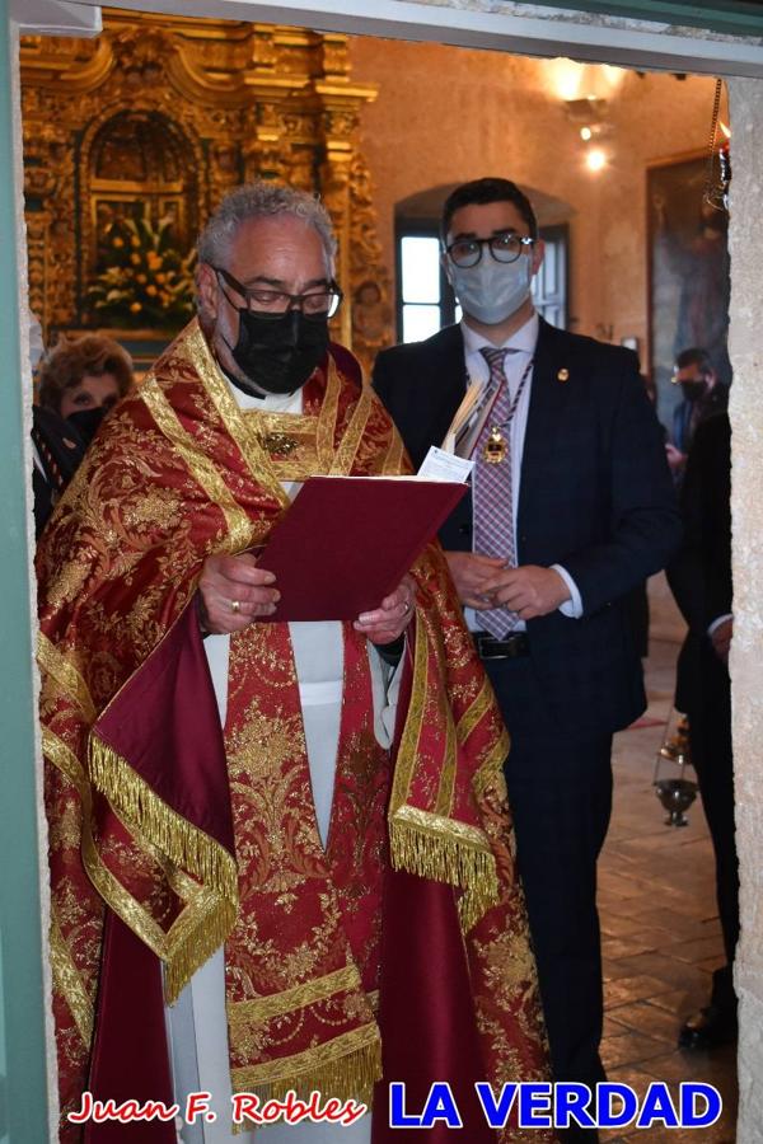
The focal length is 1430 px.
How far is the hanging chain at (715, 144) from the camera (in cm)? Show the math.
Edge pixels: (720, 79), (714, 209)
Physical size ≈ 24.9 cm
Size in pixels = √((720 − 714)² + (209 − 79)²) = 130 px
Distance = focal length × physical size ÷ size in pixels = 1430 × 24.9 ÷ 130 = 273.9 cm
